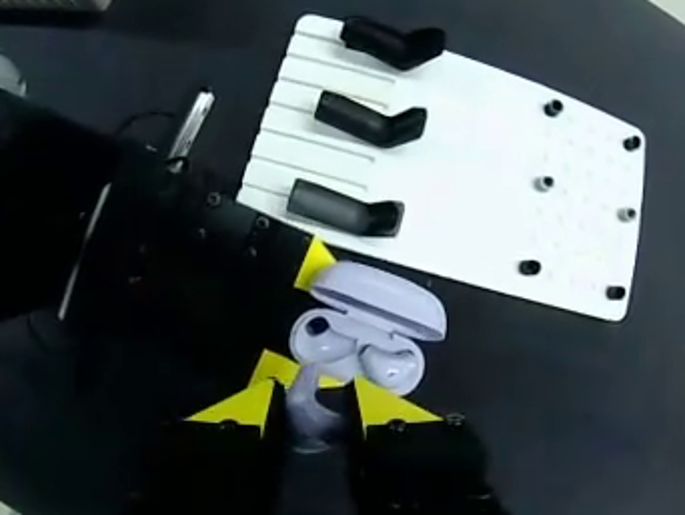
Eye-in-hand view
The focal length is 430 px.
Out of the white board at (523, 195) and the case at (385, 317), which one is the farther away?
white board

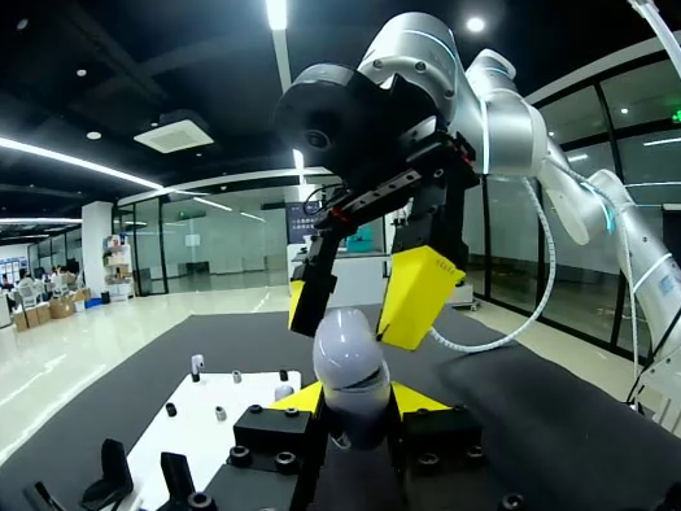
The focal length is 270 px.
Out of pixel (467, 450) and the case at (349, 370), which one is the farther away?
case at (349, 370)

